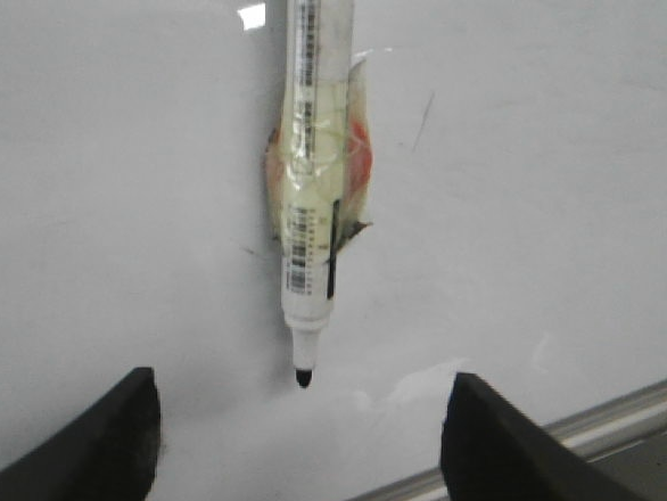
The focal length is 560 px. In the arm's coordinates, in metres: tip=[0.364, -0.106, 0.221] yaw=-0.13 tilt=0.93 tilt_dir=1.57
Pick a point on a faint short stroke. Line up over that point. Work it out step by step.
Faint short stroke: at (423, 118)
Where the gripper would land: (336, 495)
Offset right in the image ~ 0.033 m
Offset up in the image ~ 0.086 m
Image right, in the arm's axes = (cos(yaw), sin(yaw)) = (cos(-0.13), sin(-0.13)) = (0.992, -0.130)
Image up, in the arm's axes = (-sin(yaw), cos(yaw)) = (0.130, 0.992)
Move = offset right * image right + offset up * image up = 0.033 * (0.992, -0.130) + 0.086 * (0.130, 0.992) = (0.044, 0.081) m
Goal = tip + move = (0.364, -0.106) + (0.044, 0.081) = (0.408, -0.025) m
Distance to move = sqrt(0.044**2 + 0.081**2) = 0.092 m
Lined up before moving (within 0.02 m)? 0.092 >= 0.02, so no
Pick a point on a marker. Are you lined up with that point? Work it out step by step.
Marker: at (313, 204)
Where the gripper would land: (336, 495)
Offset right in the image ~ 0.003 m
Offset up in the image ~ 0.050 m
Image right, in the arm's axes = (cos(yaw), sin(yaw)) = (cos(-0.13), sin(-0.13)) = (0.992, -0.130)
Image up, in the arm's axes = (-sin(yaw), cos(yaw)) = (0.130, 0.992)
Move = offset right * image right + offset up * image up = 0.003 * (0.992, -0.130) + 0.050 * (0.130, 0.992) = (0.009, 0.049) m
Goal = tip + move = (0.364, -0.106) + (0.009, 0.049) = (0.373, -0.057) m
Distance to move = sqrt(0.009**2 + 0.049**2) = 0.050 m
Lined up (within 0.02 m)? 0.050 >= 0.02, so no
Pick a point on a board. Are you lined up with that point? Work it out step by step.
Board: at (109, 171)
Where the gripper would land: (336, 495)
Offset right in the image ~ -0.052 m
Offset up in the image ~ 0.063 m
Image right, in the arm's axes = (cos(yaw), sin(yaw)) = (cos(-0.13), sin(-0.13)) = (0.992, -0.130)
Image up, in the arm's axes = (-sin(yaw), cos(yaw)) = (0.130, 0.992)
Move = offset right * image right + offset up * image up = -0.052 * (0.992, -0.130) + 0.063 * (0.130, 0.992) = (-0.043, 0.069) m
Goal = tip + move = (0.364, -0.106) + (-0.043, 0.069) = (0.321, -0.037) m
Distance to move = sqrt((-0.043)**2 + 0.069**2) = 0.081 m
Lined up (within 0.02 m)? 0.081 >= 0.02, so no
